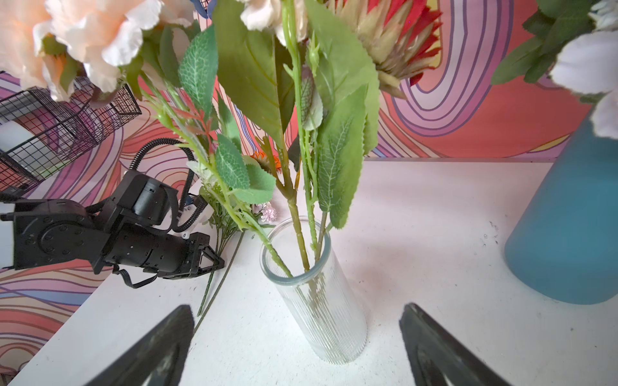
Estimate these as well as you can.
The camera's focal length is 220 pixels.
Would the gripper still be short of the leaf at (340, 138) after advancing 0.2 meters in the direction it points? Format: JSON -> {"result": false}
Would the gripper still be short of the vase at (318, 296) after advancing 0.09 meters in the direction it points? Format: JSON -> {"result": false}
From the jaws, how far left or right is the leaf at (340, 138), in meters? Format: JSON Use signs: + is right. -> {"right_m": 0.031}
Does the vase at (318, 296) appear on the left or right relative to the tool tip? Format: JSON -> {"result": "right"}
